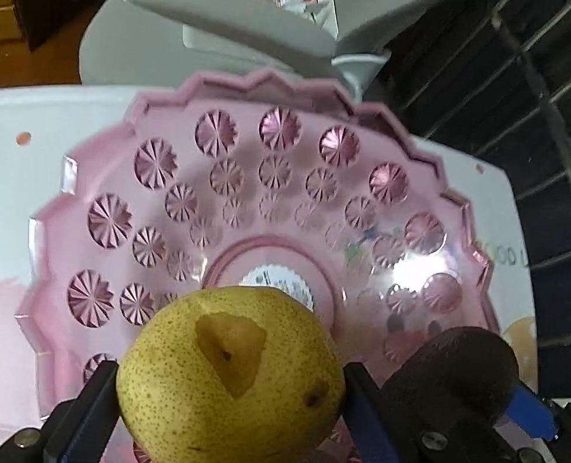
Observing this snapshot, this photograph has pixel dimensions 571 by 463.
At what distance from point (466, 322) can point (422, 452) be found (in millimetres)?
171

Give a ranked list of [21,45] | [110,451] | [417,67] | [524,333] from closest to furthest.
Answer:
[110,451]
[524,333]
[417,67]
[21,45]

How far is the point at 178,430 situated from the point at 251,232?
170mm

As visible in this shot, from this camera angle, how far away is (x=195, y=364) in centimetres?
9.0

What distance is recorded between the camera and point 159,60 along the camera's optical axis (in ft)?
1.67

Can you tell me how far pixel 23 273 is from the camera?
185 millimetres

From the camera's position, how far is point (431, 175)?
24.1 centimetres

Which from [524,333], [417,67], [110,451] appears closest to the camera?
[110,451]

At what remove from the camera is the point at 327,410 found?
95 millimetres

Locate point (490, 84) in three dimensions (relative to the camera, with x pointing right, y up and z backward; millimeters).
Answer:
(402, 291, -571)

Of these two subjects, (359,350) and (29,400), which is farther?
(359,350)

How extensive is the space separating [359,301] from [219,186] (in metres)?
0.13

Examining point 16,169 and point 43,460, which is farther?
point 16,169

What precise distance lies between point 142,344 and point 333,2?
2.129 feet

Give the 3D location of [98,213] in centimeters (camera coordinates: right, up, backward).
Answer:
(-9.4, 1.1, -16.6)

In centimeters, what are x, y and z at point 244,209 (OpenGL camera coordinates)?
(-2.7, 1.5, -24.0)

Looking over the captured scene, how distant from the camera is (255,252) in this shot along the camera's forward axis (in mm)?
241

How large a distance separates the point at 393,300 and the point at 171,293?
152mm

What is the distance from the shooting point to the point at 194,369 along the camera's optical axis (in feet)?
0.29

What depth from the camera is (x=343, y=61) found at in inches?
17.76

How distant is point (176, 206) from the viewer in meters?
0.21

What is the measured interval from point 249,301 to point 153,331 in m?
0.03
